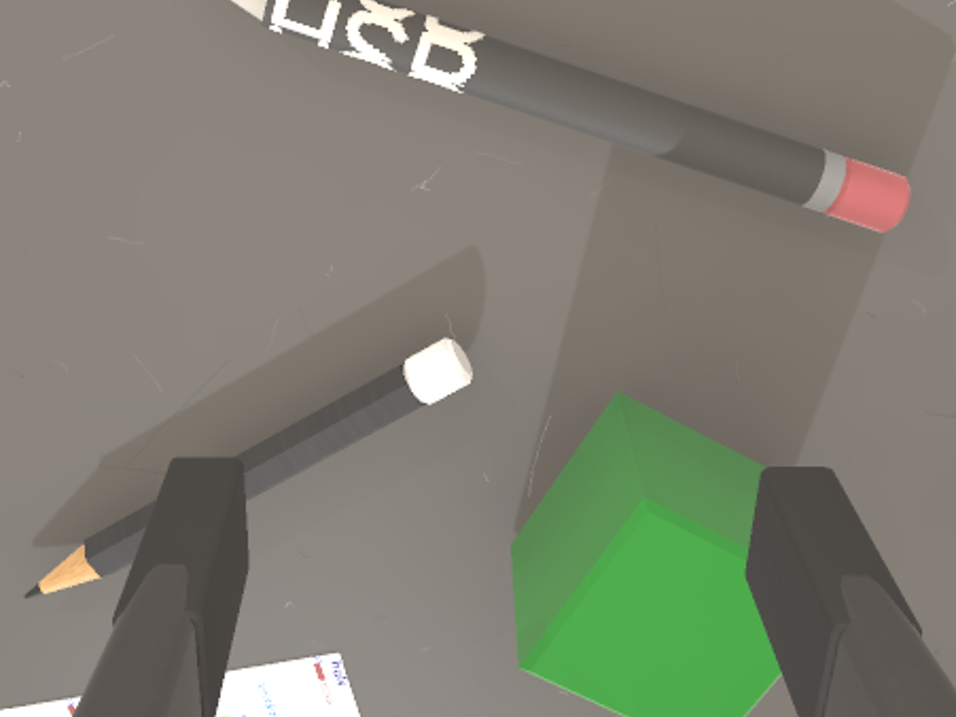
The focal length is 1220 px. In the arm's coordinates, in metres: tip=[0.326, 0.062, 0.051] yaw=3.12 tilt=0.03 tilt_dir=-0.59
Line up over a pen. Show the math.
Pen: pixel (564, 94)
Going straight down, the gripper lands at: (489, 317)
Gap right in the picture ≈ 0.010 m
Gap up in the picture ≈ 0.041 m
Picture right, in the arm's axes = (cos(yaw), sin(yaw)) = (cos(3.12), sin(3.12)) = (-1.000, 0.022)
Picture up, in the arm's axes = (-sin(yaw), cos(yaw)) = (-0.022, -1.000)
Move = gap right × picture right + gap up × picture up = 0.010 × (-1.000, 0.022) + 0.041 × (-0.022, -1.000) = (-0.011, -0.041) m
Goal = tip + move = (0.326, 0.062) + (-0.011, -0.041) = (0.315, 0.021) m
Length of the move = √((-0.011)² + (-0.041)²) = 0.042 m
Already lined up (within 0.02 m)? 0.042 ≥ 0.02, so no
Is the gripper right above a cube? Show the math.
Cube: pixel (647, 580)
Going straight down, the gripper lands at: (489, 317)
Gap right in the picture ≈ 0.026 m
Gap up in the picture ≈ -0.027 m
Picture right, in the arm's axes = (cos(yaw), sin(yaw)) = (cos(3.12), sin(3.12)) = (-1.000, 0.022)
Picture up, in the arm's axes = (-sin(yaw), cos(yaw)) = (-0.022, -1.000)
Move = gap right × picture right + gap up × picture up = 0.026 × (-1.000, 0.022) + (-0.027) × (-0.022, -1.000) = (-0.025, 0.028) m
Goal = tip + move = (0.326, 0.062) + (-0.025, 0.028) = (0.301, 0.090) m
Length of the move = √((-0.025)² + 0.028²) = 0.038 m
Lined up (within 0.02 m)? 0.038 ≥ 0.02, so no
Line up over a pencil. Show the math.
Pencil: pixel (289, 452)
Going straight down, the gripper lands at: (489, 317)
Gap right in the picture ≈ -0.034 m
Gap up in the picture ≈ -0.024 m
Picture right, in the arm's axes = (cos(yaw), sin(yaw)) = (cos(3.12), sin(3.12)) = (-1.000, 0.022)
Picture up, in the arm's axes = (-sin(yaw), cos(yaw)) = (-0.022, -1.000)
Move = gap right × picture right + gap up × picture up = -0.034 × (-1.000, 0.022) + (-0.024) × (-0.022, -1.000) = (0.035, 0.023) m
Goal = tip + move = (0.326, 0.062) + (0.035, 0.023) = (0.361, 0.085) m
Length of the move = √(0.035² + 0.023²) = 0.042 m
Already lined up (within 0.02 m)? 0.042 ≥ 0.02, so no
